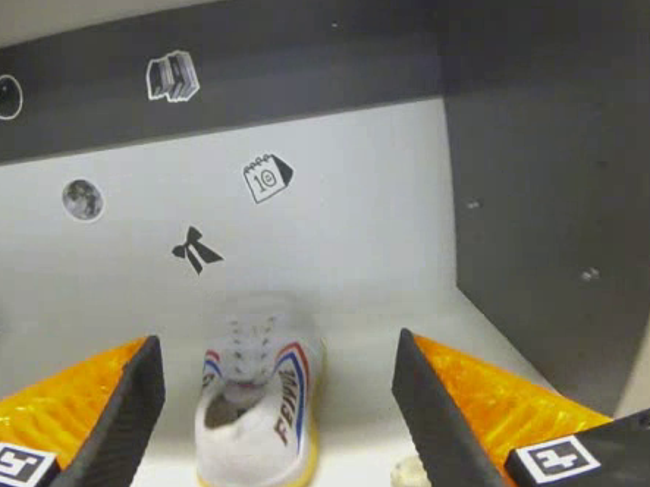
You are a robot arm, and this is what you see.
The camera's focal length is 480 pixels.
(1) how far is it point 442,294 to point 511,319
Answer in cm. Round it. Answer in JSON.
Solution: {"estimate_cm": 11}
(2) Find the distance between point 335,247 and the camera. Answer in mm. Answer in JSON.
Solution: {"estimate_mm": 403}
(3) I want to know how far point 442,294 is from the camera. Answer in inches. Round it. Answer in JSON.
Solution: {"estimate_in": 17}
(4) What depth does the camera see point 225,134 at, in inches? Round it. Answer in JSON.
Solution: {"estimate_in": 14}
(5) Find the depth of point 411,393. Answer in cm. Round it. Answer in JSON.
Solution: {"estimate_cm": 14}
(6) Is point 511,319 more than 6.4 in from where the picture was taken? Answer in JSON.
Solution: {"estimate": true}
